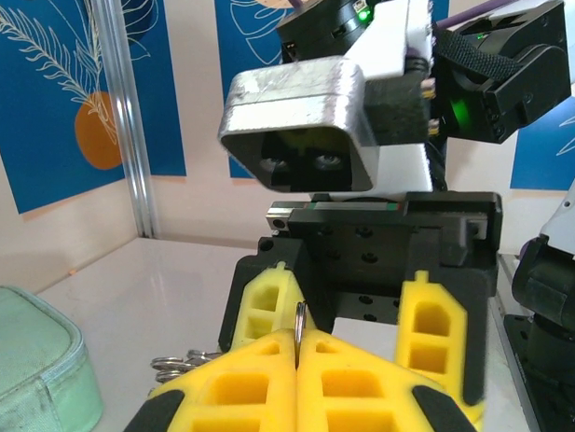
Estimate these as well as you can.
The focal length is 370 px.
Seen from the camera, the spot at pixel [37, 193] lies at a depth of 25.5in.
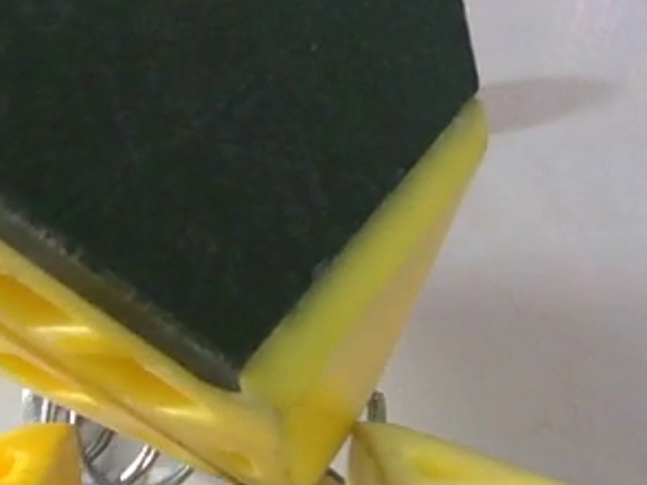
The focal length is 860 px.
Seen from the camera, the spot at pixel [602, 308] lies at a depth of 12.5in.
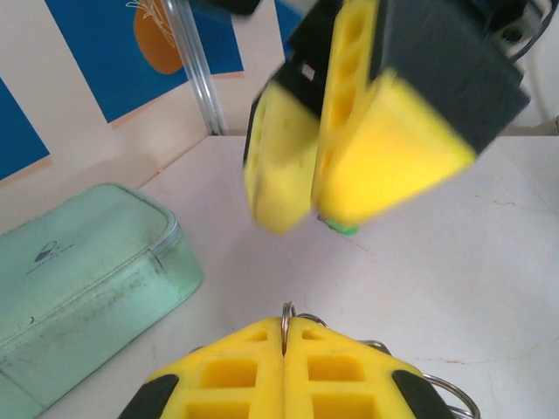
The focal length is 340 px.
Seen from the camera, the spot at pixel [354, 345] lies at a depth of 3.0in.
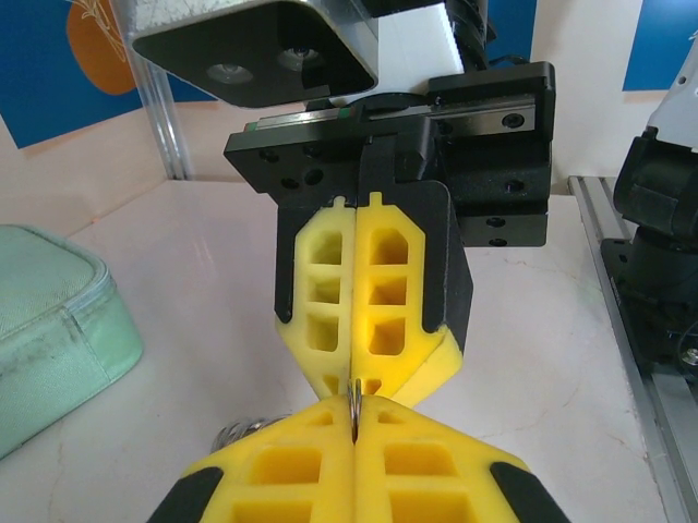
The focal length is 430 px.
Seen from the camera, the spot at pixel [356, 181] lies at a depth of 5.0in.
